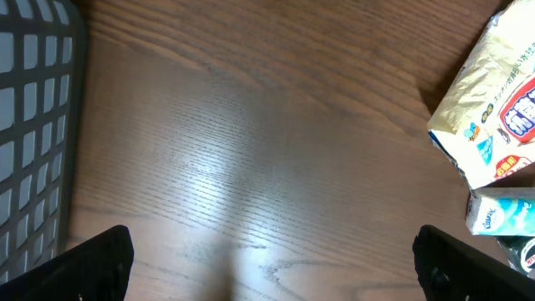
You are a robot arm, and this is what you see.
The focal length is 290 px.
Which way, and how far, should the hand shift sideways to be centered on the packet @ (491, 123) (centimeters)? Right 20.2cm.
